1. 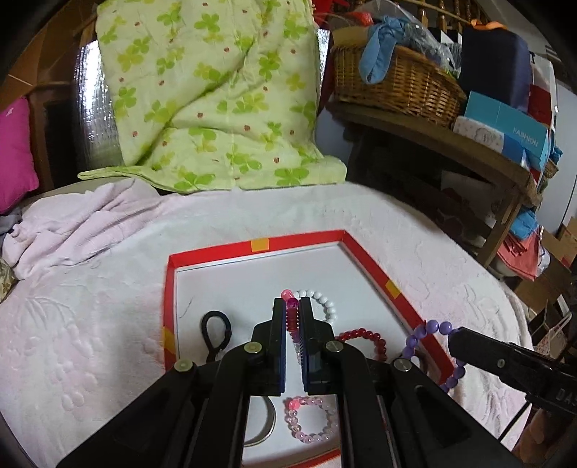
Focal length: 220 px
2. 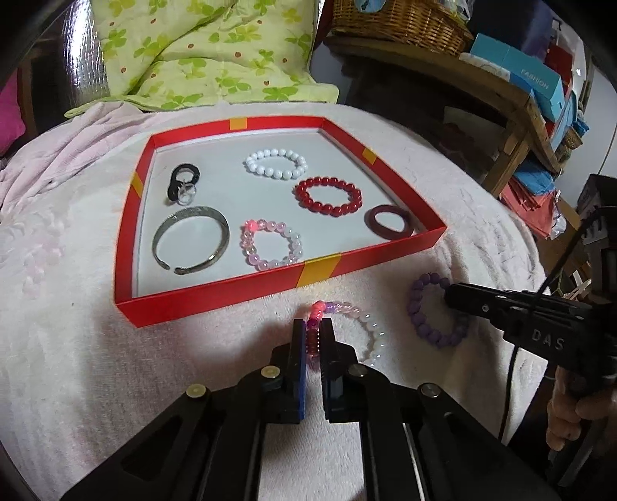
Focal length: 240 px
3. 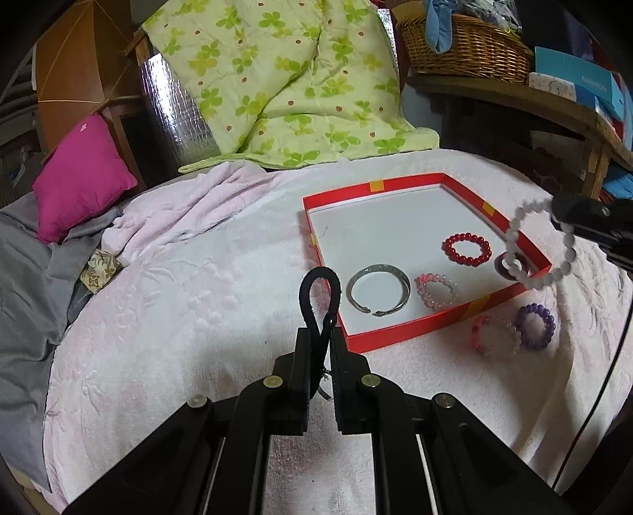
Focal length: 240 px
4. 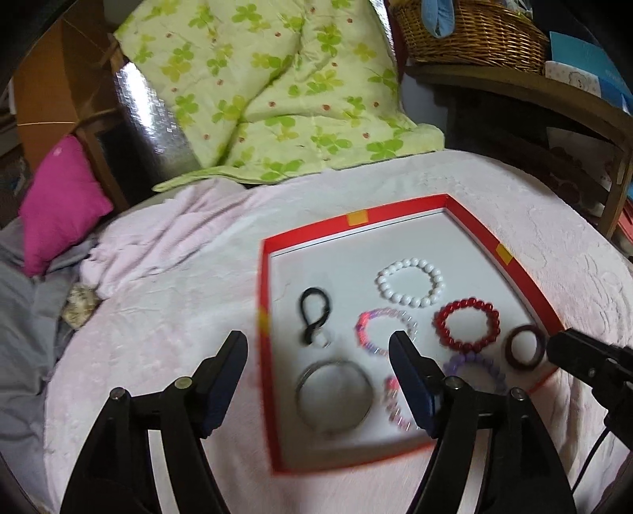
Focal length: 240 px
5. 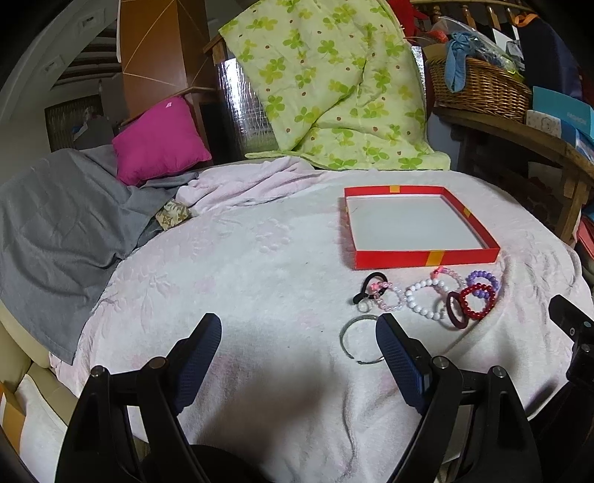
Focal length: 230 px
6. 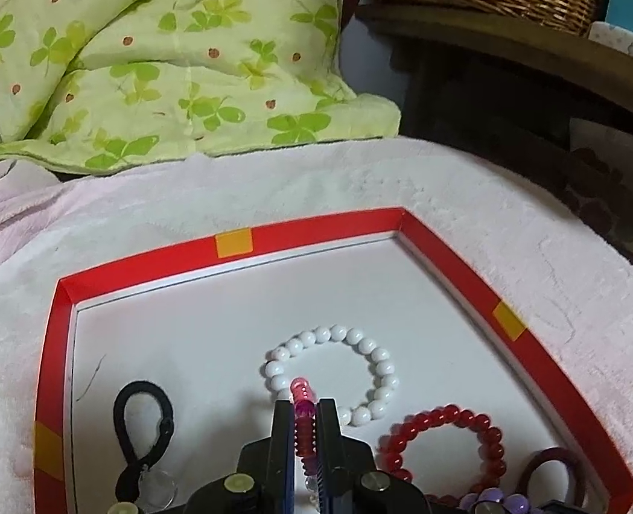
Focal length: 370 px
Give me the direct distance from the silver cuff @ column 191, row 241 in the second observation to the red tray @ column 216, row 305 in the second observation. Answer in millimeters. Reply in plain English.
61 millimeters
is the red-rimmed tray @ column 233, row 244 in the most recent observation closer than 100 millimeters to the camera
no
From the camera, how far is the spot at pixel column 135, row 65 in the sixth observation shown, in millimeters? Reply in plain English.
I'd say 540 millimeters.
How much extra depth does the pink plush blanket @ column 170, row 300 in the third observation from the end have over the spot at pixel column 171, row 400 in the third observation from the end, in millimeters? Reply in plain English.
The pink plush blanket @ column 170, row 300 in the third observation from the end is farther by 255 millimeters.
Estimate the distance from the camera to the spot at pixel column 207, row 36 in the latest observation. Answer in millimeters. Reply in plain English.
563 millimeters, roughly.
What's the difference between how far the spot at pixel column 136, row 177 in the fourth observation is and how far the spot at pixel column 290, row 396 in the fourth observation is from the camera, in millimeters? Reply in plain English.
The spot at pixel column 136, row 177 in the fourth observation is farther by 518 millimeters.
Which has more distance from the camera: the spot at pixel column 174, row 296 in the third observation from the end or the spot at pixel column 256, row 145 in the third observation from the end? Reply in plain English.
The spot at pixel column 256, row 145 in the third observation from the end, by depth.
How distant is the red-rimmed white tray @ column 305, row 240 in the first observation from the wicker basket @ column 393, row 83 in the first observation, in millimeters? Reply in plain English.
Straight line: 532 millimeters.
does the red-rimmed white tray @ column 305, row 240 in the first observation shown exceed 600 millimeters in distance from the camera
no
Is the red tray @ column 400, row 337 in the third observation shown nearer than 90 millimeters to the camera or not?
no
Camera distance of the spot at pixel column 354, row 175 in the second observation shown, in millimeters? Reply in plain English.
About 265 millimeters.
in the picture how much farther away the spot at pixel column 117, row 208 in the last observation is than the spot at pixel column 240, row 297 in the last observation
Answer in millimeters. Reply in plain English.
My estimate is 123 millimeters.
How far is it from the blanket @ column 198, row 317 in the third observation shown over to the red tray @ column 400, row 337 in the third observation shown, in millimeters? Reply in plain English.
I'd say 226 millimeters.
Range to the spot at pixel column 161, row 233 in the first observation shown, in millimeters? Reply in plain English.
Its depth is about 359 millimeters.
